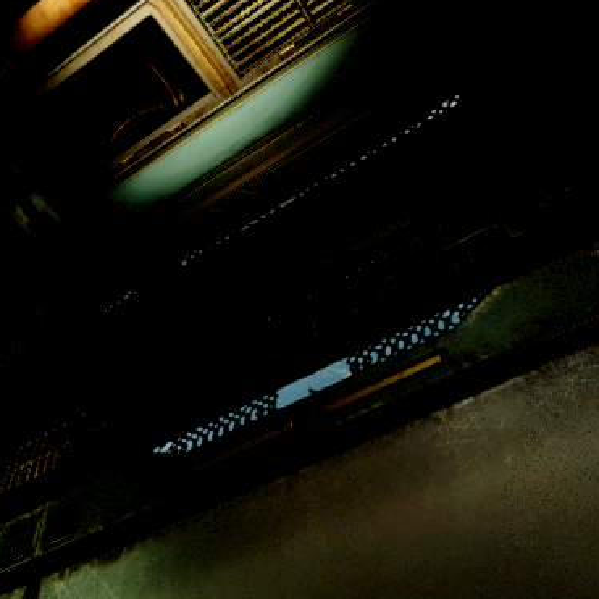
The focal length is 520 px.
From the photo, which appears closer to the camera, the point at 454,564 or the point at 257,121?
the point at 454,564

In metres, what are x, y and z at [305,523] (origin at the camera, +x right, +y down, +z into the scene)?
(0.03, 0.94, 2.16)

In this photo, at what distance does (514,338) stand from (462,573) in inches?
35.9

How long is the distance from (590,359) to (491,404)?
0.40 metres

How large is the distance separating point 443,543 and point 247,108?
3.20 meters

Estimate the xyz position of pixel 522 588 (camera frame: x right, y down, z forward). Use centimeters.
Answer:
(72, 92, 162)

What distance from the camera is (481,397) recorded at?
2059 mm

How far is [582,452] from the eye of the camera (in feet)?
5.73

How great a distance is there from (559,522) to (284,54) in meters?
3.53

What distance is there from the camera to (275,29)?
390 centimetres

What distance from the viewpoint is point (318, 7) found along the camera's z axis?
3.70m

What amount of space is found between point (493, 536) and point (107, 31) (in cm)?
386

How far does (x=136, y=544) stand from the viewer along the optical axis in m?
2.61

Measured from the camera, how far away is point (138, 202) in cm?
395

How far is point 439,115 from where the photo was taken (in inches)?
121

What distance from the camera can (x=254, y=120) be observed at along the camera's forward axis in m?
3.69

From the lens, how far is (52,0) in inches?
142

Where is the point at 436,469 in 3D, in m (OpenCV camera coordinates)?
(0.54, 0.66, 1.99)

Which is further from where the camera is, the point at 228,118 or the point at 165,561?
the point at 228,118

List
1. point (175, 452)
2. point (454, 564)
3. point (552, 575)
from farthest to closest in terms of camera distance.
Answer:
point (175, 452), point (454, 564), point (552, 575)

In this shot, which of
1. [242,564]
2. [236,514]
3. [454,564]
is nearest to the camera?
[454,564]

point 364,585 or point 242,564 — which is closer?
point 364,585

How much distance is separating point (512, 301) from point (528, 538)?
95 centimetres
